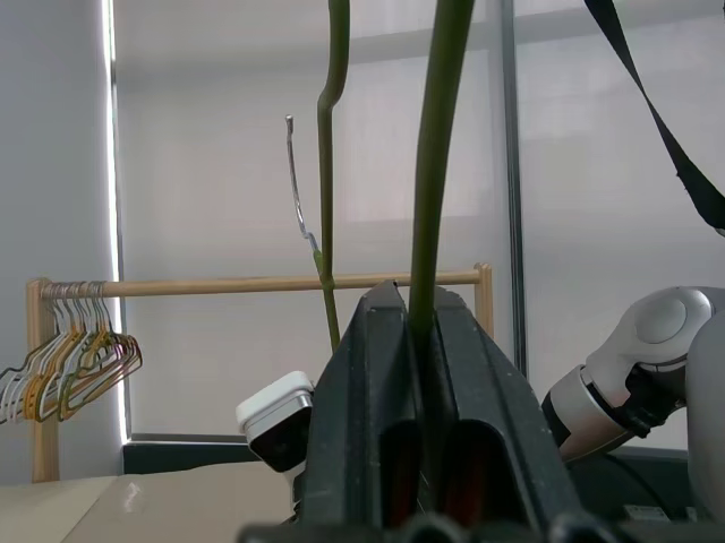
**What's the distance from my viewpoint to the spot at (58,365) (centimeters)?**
66.3 cm.

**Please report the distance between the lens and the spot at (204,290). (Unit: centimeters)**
76.8 cm.

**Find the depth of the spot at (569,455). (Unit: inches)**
14.1 in.

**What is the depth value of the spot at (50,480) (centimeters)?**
70.9 cm.

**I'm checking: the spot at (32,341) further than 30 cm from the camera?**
Yes.

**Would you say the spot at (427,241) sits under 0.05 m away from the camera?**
No.

